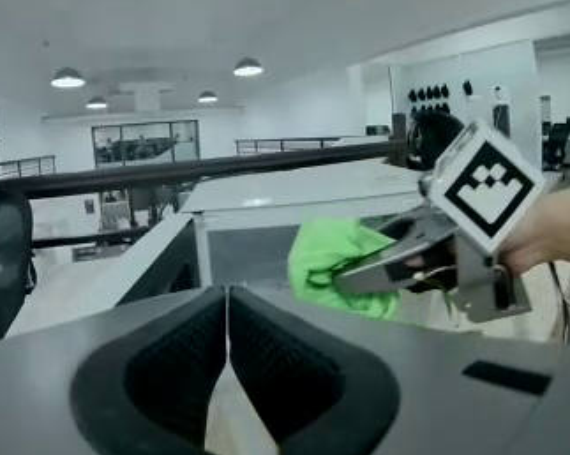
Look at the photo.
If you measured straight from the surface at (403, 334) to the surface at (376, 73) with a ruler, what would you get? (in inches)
Somewhere around 210.2 inches.
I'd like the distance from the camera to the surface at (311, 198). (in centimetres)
Approximately 37.2 centimetres.
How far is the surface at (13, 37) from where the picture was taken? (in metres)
Around 1.781 metres.
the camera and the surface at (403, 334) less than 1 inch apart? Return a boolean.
false
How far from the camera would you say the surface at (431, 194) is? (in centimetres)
Depth: 19.2 centimetres.
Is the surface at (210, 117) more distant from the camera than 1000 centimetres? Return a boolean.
false
